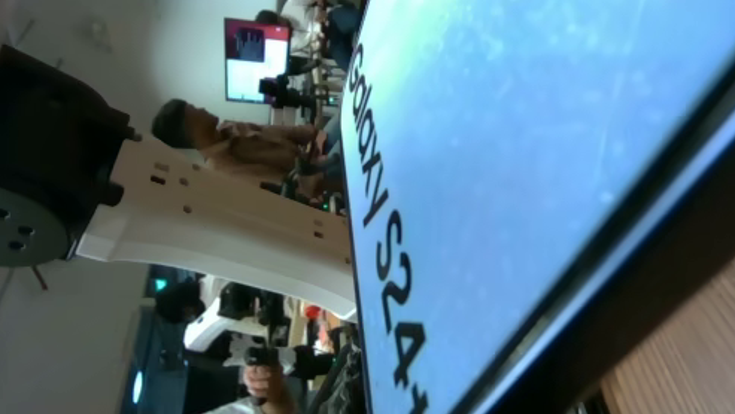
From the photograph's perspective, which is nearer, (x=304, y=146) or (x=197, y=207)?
(x=197, y=207)

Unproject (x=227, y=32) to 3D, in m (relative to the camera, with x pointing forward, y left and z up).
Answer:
(2.650, 0.761, 0.959)

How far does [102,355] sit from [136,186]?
14.457ft

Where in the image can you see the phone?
(594, 118)

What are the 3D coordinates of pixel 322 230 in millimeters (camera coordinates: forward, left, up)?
(332, 30, -16)

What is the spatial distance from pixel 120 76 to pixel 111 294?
72.64 inches

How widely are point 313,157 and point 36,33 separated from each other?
275.6 cm

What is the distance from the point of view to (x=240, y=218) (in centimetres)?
29.8

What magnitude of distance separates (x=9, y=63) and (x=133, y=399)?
172.97 inches

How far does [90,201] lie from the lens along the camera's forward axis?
0.25m

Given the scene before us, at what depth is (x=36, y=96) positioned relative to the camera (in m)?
0.26

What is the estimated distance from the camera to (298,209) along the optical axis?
0.33 meters

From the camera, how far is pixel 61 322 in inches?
157.23

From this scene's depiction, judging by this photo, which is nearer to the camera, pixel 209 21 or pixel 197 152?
pixel 197 152

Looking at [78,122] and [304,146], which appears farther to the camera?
[304,146]

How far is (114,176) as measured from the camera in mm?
264

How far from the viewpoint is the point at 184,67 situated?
3.70m

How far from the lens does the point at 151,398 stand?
4.04m
